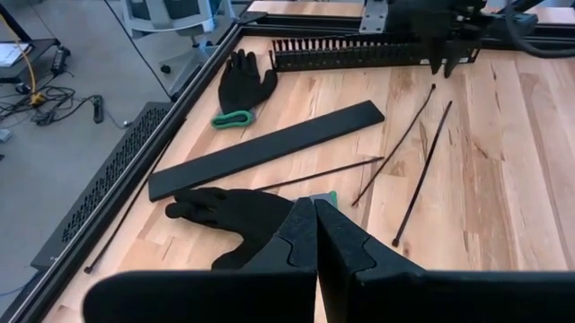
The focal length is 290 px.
Prompt: how far from the black glove near (239, 215) are the gripper tips right now
Roughly is fine. Say it as you would aloud.
Response: twenty-nine centimetres

